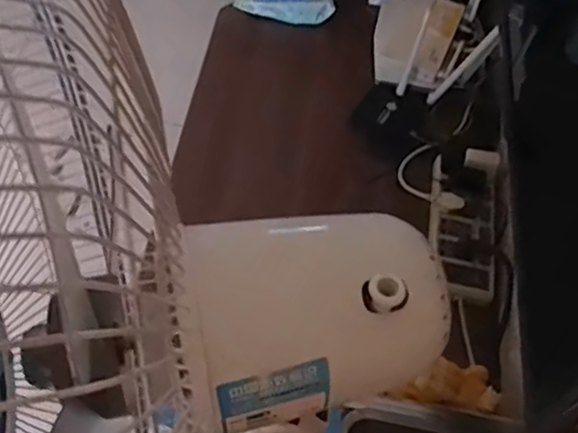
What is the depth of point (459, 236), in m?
1.057
